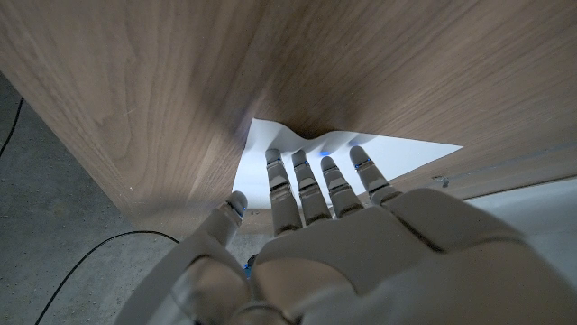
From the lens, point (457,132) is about 5.0 inches away.
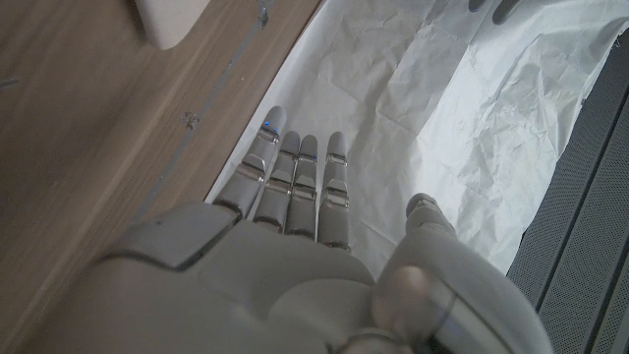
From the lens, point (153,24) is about 6.1 inches away.
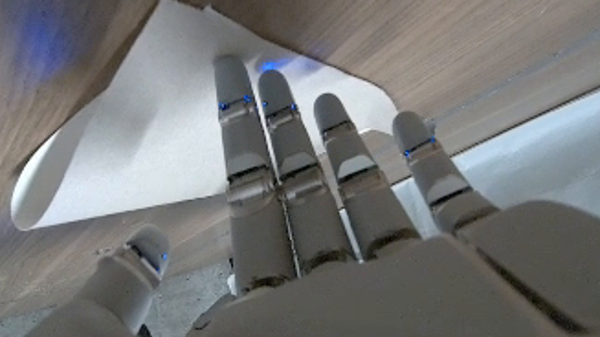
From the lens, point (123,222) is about 14.5 inches away.
